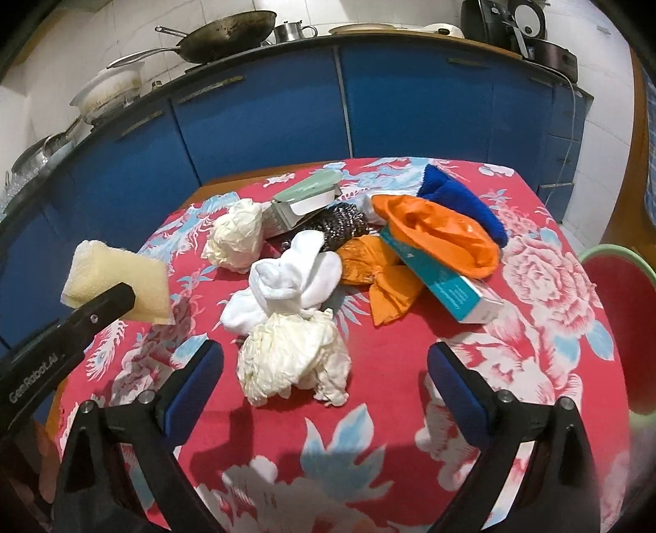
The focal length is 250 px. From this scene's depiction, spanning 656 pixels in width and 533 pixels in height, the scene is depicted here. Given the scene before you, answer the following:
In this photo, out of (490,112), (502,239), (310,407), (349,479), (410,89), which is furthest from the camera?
(490,112)

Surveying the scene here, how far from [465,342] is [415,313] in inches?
1.60

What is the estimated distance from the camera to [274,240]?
0.759 ft

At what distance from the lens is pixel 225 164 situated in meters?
0.521

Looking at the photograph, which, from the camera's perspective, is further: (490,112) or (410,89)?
(490,112)

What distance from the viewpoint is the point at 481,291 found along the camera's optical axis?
0.114 meters

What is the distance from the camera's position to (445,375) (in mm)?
91

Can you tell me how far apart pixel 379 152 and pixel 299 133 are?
0.208 metres

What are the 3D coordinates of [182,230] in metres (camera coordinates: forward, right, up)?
(0.318, -0.208, 0.060)

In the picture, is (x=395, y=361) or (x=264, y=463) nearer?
(x=264, y=463)

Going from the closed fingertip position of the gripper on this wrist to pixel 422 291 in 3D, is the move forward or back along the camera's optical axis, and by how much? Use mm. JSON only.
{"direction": "forward", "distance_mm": 43}

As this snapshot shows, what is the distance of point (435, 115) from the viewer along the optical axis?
52.5cm

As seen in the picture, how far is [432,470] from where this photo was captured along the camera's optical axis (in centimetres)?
9.1

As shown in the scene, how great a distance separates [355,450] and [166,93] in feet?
2.172

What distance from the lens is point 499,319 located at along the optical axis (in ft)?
0.470

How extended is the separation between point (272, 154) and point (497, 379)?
58.6 cm

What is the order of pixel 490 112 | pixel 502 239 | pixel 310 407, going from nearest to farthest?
pixel 310 407, pixel 502 239, pixel 490 112

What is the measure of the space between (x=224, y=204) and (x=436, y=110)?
57.0 cm

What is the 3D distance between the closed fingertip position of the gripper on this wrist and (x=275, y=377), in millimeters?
35

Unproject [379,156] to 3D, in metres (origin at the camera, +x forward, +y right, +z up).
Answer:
(0.589, 0.135, 0.297)

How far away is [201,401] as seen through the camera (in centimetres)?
8.4

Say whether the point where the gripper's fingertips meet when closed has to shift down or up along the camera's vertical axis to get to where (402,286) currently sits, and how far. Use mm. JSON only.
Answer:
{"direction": "up", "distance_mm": 27}

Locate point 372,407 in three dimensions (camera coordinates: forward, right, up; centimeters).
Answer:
(12.4, 2.5, -7.5)

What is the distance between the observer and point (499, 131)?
56.6 cm

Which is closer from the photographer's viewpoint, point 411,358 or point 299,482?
point 299,482

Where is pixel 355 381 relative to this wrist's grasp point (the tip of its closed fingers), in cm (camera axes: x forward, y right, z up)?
(0.8, 1.6, -2.8)

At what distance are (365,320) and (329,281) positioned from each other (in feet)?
0.133
